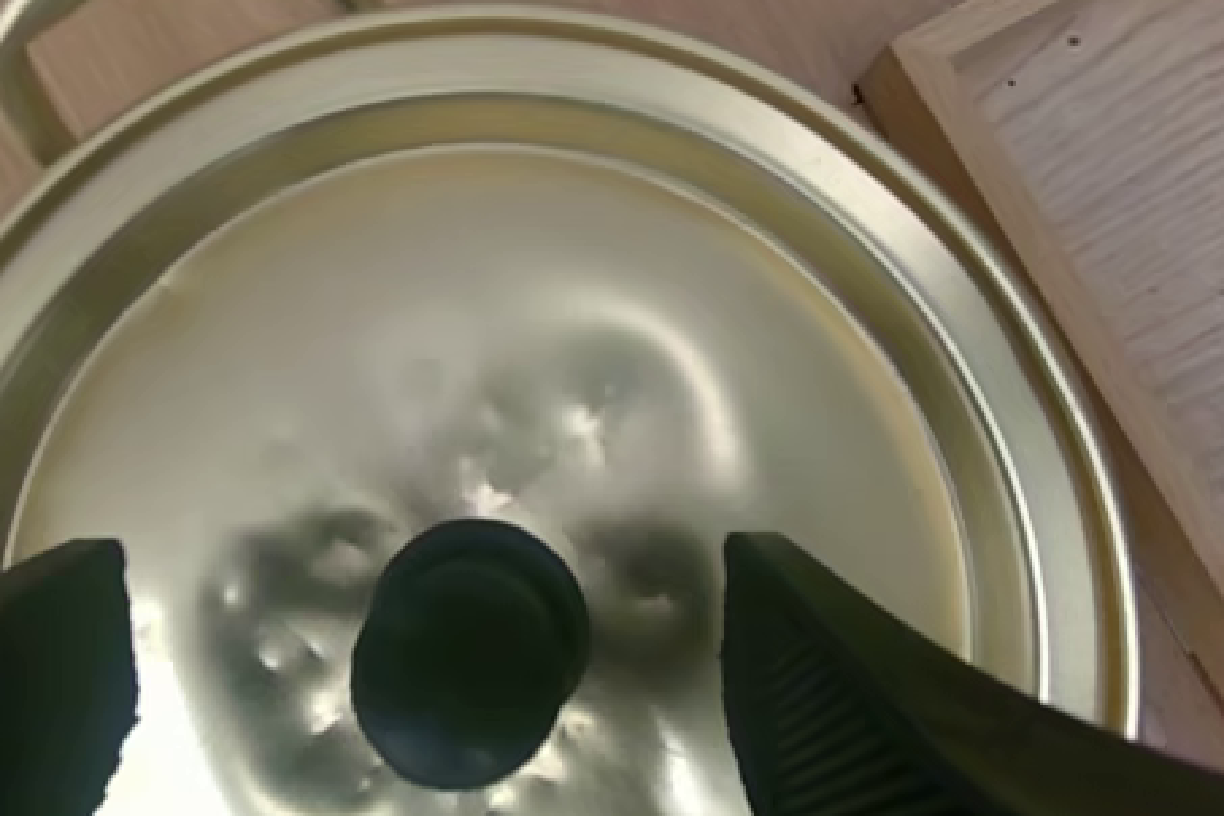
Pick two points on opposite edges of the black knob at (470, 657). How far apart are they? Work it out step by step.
True size: about 2.5 cm
Opposite edges: (369, 606), (564, 704)
Size in pixels = sqrt((564 - 369)^2 + (704 - 606)^2) = 218 px
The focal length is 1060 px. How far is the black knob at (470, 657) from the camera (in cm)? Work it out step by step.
Distance = focal length * true size / size in pixels = 1060 * 2.5 / 218 = 12.2 cm
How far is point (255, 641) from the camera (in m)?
0.14
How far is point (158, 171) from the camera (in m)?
0.15
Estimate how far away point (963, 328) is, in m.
0.14
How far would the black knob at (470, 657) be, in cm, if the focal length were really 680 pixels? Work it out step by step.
Distance = focal length * true size / size in pixels = 680 * 2.5 / 218 = 7.8 cm
